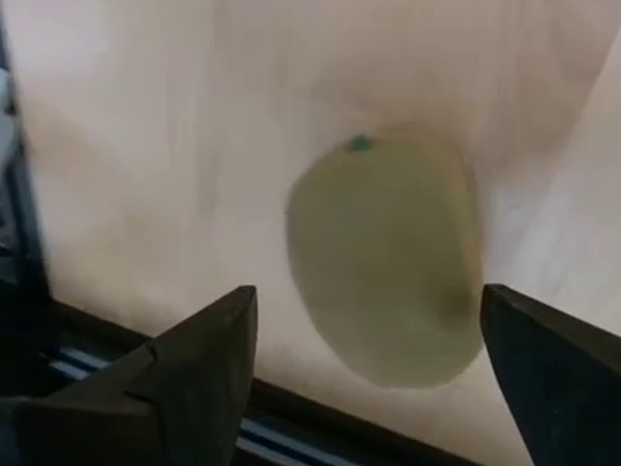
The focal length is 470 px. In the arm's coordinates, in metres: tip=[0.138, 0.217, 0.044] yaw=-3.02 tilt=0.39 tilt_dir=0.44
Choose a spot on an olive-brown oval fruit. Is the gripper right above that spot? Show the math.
Olive-brown oval fruit: at (386, 256)
Where the gripper would land: (380, 279)
Error right in the image ≈ 0.001 m
Error up in the image ≈ 0.005 m
Image right, in the arm's axes = (cos(yaw), sin(yaw)) = (cos(-3.02), sin(-3.02)) = (-0.993, -0.121)
Image up, in the arm's axes = (-sin(yaw), cos(yaw)) = (0.121, -0.993)
Move = error right · image right + error up · image up = 0.001 · (-0.993, -0.121) + 0.005 · (0.121, -0.993) = (0.000, -0.005) m
Target = tip + move = (0.138, 0.217) + (0.000, -0.005) = (0.138, 0.212) m
Length of the move = √(0.000² + (-0.005)²) = 0.005 m
Lined up (within 0.02 m)? 0.005 < 0.02, so yes
